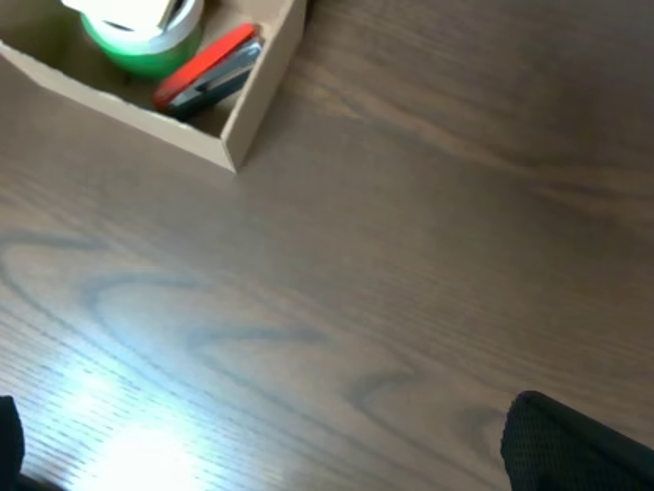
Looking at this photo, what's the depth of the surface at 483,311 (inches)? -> 17.2
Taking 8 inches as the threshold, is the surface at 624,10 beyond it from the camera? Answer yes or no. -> Yes
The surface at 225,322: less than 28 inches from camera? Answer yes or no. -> Yes
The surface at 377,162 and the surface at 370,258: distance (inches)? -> 3.2
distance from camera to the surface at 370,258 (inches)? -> 16.9
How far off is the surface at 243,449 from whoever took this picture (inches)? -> 16.1
